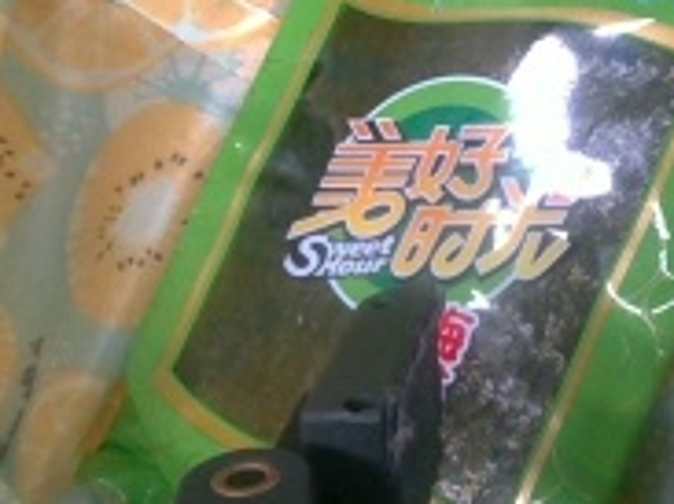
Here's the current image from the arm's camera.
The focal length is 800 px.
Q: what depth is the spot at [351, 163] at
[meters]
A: 0.165 meters.
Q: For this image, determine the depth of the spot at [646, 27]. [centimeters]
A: 13.8 centimeters.
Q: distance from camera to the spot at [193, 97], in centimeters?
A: 18.6 centimeters.
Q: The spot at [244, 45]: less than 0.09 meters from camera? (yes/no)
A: No.
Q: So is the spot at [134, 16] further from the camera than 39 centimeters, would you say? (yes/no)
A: No.
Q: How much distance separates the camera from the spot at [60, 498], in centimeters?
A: 17.7 centimeters.
